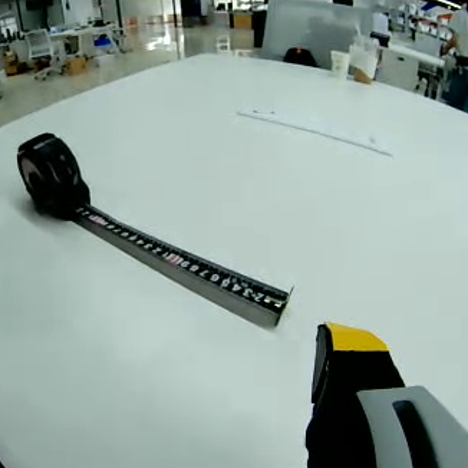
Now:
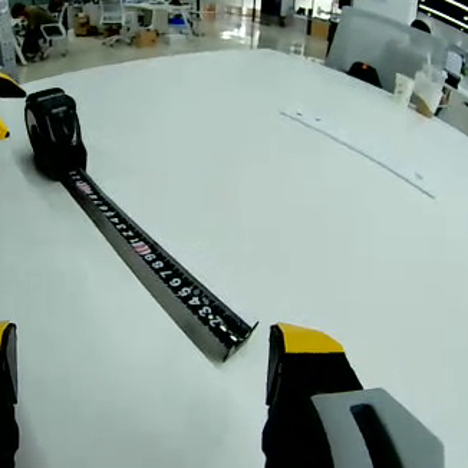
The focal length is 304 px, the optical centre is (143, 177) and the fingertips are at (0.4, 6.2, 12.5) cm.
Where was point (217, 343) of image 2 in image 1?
[267, 313]
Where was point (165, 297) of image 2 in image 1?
[212, 293]
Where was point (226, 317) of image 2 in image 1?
[266, 291]
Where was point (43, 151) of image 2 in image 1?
[47, 195]
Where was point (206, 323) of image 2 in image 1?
[252, 301]
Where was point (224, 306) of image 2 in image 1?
[261, 283]
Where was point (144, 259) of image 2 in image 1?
[181, 267]
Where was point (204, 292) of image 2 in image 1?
[241, 278]
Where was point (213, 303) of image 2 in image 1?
[251, 284]
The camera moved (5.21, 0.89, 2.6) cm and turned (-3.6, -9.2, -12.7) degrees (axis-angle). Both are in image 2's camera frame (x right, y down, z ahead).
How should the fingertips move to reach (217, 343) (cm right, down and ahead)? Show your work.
Same point in image 1: (267, 313)
Lens distortion: too large to triangulate
Estimated depth ~ 15.5 cm
Right of the camera ~ 4.3 cm
Down from the camera ~ 9.7 cm
Offset = (right, down, depth) - fingertips = (4.3, 9.7, 15.5) - (0.4, 6.2, 12.5) = (3.9, 3.5, 3.0) cm
Would the fingertips close on that exact spot? no
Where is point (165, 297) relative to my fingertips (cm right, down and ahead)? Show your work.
Same point in image 1: (212, 293)
Lens distortion: noticeable, but triangulation still works here
Corrected for the turn = (212, 293) rotated by (3.6, 9.2, 12.7) degrees = (237, 294)
Shift in x = 237 - 165 = 72 px
Pixels from centre = 237 - 143 = 94 px
Depth = (focal length * move right - pixels from centre * move ahead) / shift = (304 * 5.21 - 94 * 2.6) / 72 = (1583.84 - 244.4) / 72 = 1339.44 / 72 = 18.6 cm
Right of the camera ~ 1.5 cm
Down from the camera ~ 7.8 cm
Offset = (right, down, depth) - fingertips = (1.5, 7.8, 18.6) - (0.4, 6.2, 12.5) = (1.1, 1.6, 6.1) cm
Would the fingertips close on that exact spot? no
